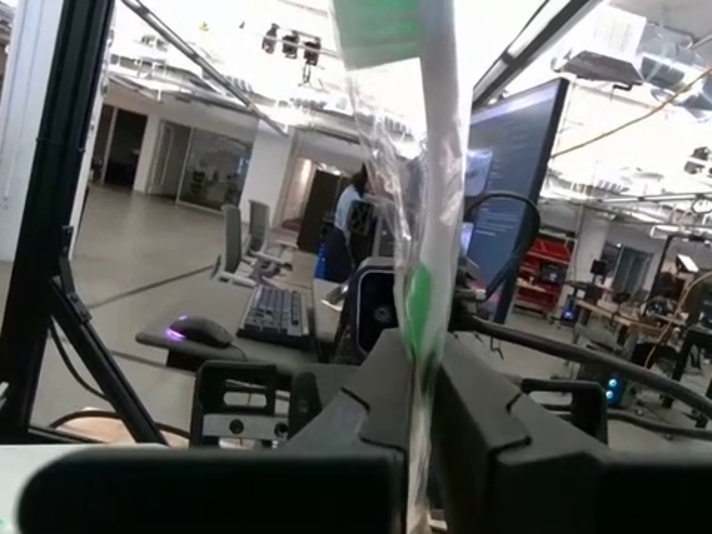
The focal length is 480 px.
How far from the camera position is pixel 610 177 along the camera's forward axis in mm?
4714

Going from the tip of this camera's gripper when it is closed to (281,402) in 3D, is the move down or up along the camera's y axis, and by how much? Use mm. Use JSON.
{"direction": "down", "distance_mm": 44}

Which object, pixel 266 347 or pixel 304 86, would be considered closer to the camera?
pixel 266 347

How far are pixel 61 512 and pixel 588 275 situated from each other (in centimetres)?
575.9

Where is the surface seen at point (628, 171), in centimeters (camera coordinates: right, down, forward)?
(272.5, -95.6, 470.3)

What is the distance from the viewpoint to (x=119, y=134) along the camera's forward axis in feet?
17.72

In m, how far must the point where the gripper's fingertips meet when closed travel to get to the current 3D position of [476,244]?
0.85

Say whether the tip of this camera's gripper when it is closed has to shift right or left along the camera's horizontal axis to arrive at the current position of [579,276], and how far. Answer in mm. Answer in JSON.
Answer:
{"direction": "right", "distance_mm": 2446}

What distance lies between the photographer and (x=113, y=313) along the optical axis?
3.44 metres

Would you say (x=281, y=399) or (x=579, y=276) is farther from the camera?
(x=579, y=276)

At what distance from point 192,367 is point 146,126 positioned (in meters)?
5.20

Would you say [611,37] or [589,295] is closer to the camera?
[611,37]

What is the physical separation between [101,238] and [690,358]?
6.10 metres

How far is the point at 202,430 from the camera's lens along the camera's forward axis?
0.713 ft

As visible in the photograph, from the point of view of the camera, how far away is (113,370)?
0.56m

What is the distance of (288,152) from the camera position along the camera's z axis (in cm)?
530.9

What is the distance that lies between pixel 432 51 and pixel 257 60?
544.2 cm

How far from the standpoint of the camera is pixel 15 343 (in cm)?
54.6

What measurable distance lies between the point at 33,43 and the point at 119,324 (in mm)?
2129

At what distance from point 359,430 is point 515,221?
0.80 m

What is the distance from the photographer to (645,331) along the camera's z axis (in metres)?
4.56

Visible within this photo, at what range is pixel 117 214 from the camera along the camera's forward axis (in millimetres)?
5491

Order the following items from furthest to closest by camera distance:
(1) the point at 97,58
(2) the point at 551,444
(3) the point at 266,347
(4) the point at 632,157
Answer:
(4) the point at 632,157 → (3) the point at 266,347 → (1) the point at 97,58 → (2) the point at 551,444

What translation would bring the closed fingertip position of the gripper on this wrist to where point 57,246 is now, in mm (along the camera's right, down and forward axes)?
(-340, -41, 426)

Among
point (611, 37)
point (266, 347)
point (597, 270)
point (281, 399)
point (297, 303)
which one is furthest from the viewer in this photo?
point (597, 270)

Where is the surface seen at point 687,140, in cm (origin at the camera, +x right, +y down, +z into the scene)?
(314.3, -120.1, 442.3)

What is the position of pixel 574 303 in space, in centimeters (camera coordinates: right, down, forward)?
(244.3, 40.6, 527.5)
